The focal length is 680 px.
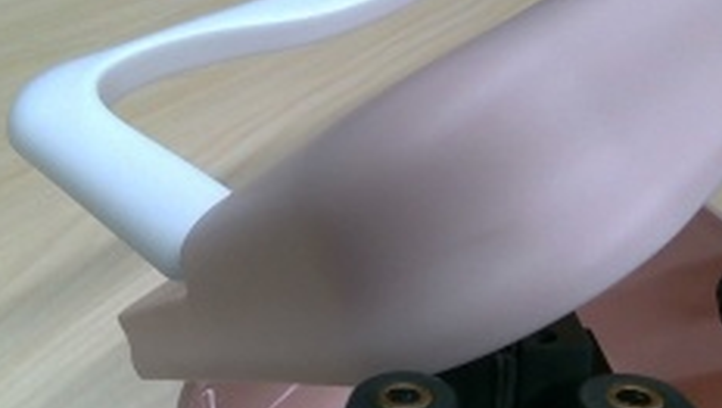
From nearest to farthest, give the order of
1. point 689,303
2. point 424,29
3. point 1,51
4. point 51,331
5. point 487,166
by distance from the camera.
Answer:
point 487,166 → point 689,303 → point 51,331 → point 1,51 → point 424,29

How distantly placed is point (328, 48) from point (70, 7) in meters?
0.17

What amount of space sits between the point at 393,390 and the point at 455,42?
1.561 feet

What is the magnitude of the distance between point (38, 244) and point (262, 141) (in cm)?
13.8

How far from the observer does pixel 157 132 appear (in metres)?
0.42

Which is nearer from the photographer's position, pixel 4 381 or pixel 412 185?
pixel 412 185

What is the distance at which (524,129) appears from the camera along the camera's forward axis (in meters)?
0.07

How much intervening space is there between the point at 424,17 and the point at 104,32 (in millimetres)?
229

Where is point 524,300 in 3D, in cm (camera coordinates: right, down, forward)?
(1.8, 1.1, 7.4)

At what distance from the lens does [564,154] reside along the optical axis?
7.3cm

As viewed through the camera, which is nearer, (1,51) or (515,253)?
(515,253)

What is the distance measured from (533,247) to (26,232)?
0.34m

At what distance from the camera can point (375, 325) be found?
0.08 meters

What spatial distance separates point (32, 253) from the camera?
353 millimetres

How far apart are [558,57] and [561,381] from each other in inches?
1.51

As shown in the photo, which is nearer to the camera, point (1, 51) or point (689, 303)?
point (689, 303)

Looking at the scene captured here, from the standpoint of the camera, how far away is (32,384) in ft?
1.02

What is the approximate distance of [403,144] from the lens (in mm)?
74

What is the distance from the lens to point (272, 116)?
1.443 feet

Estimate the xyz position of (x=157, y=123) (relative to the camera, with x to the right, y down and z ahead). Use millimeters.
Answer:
(-121, -48, 422)

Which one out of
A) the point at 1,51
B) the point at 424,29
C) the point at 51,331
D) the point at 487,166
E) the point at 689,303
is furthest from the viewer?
the point at 424,29

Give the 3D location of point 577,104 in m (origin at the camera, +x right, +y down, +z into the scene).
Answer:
(0.024, -0.011, 0.074)

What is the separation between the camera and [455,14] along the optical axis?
0.54 m
